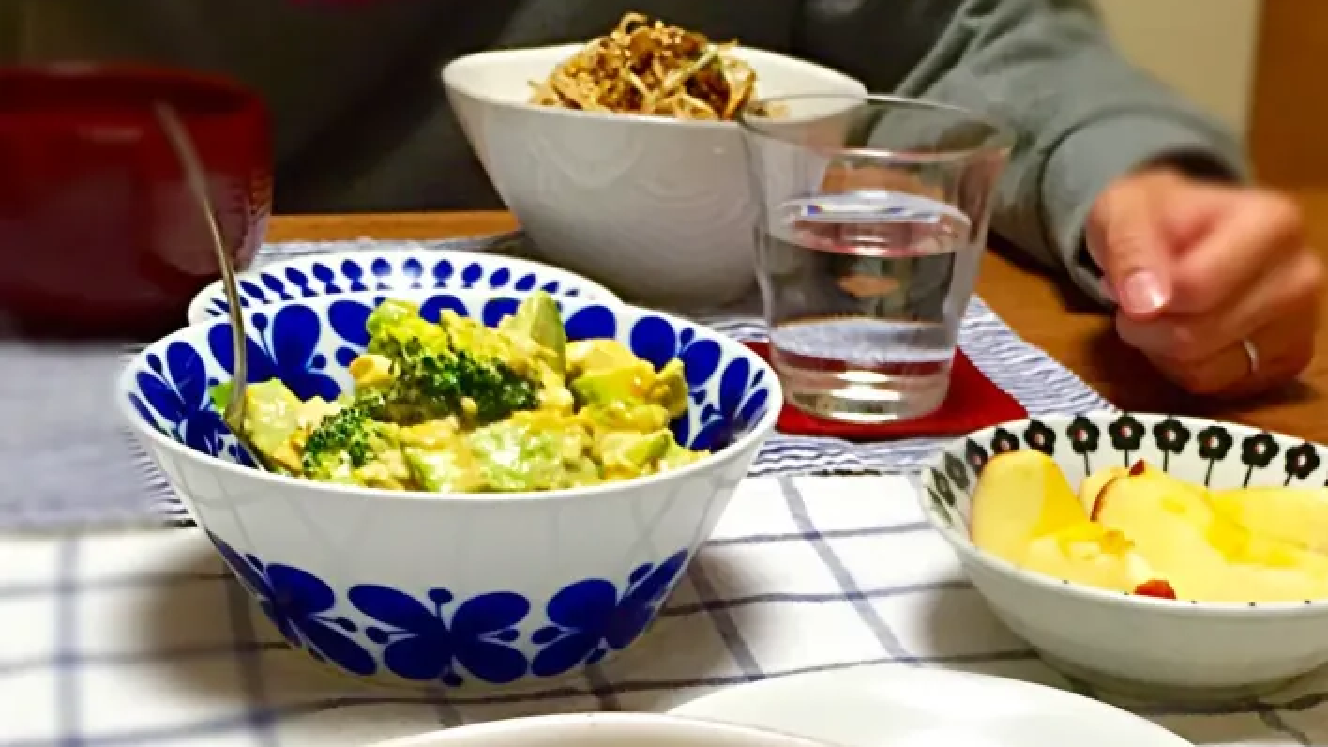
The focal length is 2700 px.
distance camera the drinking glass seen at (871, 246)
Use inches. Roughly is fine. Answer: 29 inches
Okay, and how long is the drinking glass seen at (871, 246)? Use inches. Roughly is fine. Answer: 3 inches
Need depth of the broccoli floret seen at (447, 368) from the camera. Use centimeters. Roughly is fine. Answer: 59 centimeters
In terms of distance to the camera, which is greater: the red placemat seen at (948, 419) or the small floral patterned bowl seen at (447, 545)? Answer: the red placemat
